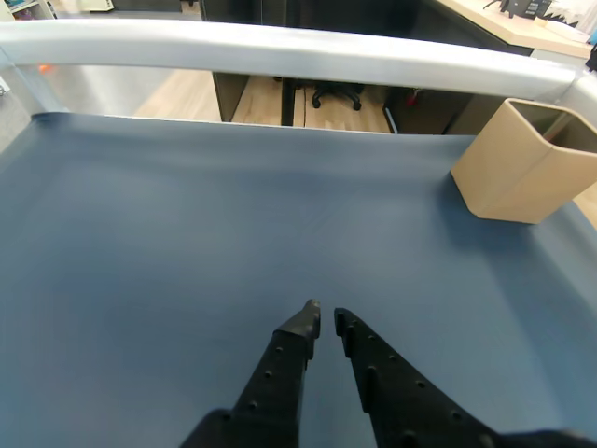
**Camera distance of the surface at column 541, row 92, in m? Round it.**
0.24 m

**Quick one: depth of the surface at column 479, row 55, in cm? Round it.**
23 cm

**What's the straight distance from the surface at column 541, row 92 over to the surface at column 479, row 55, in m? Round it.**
0.08 m

